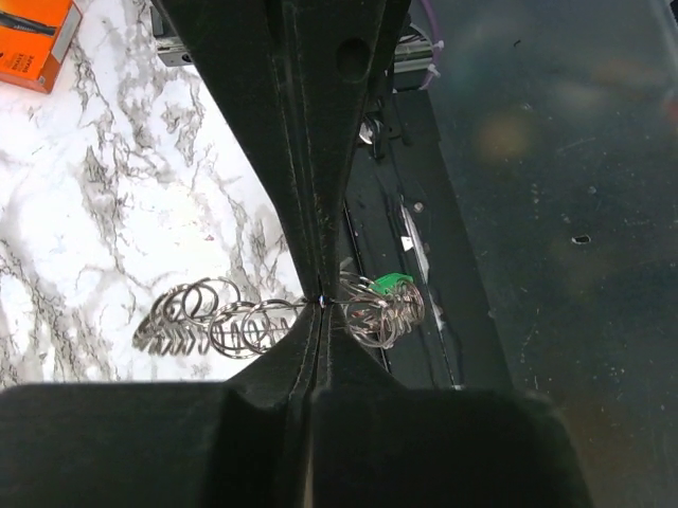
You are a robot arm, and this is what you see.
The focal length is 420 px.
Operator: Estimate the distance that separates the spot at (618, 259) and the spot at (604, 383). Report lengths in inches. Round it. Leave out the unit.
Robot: 6
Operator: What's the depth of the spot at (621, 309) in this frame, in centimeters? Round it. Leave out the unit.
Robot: 47
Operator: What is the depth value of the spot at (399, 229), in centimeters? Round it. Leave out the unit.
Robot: 45
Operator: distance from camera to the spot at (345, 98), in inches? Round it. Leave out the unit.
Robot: 4
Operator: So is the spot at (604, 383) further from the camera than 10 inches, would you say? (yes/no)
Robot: yes
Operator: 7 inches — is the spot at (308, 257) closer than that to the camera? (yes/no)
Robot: yes
